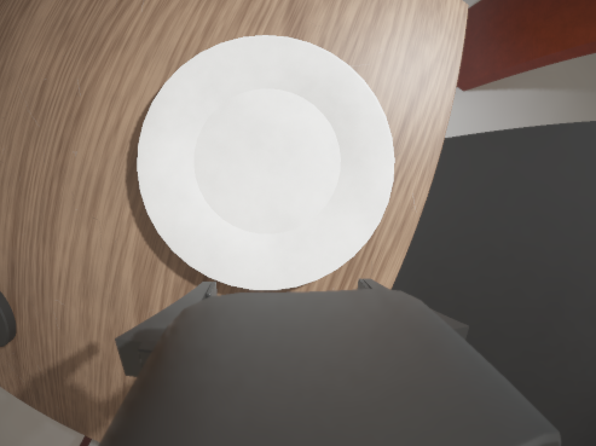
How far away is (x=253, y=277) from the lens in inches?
10.11

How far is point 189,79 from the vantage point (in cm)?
22.1

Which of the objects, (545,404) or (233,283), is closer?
(233,283)

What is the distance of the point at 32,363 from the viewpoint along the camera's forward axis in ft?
0.790

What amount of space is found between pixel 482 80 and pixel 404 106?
1.259m

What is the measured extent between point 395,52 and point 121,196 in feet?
1.042

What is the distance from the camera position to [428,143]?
282 millimetres

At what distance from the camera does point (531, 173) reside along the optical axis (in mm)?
467

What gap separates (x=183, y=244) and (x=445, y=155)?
0.821m

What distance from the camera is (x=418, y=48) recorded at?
0.265 meters

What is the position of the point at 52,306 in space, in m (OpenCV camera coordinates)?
(-0.284, 0.097, 0.239)

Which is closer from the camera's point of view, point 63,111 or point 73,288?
point 63,111

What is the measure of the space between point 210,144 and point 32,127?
0.216m

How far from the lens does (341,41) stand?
25.1 centimetres

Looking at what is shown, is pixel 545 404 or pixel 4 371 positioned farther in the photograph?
pixel 545 404

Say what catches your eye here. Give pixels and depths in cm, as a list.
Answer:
- plate (265,162): 25.4 cm

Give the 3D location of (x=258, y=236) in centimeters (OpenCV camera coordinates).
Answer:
(-3.7, 1.2, 26.3)

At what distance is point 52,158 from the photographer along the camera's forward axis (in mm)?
218
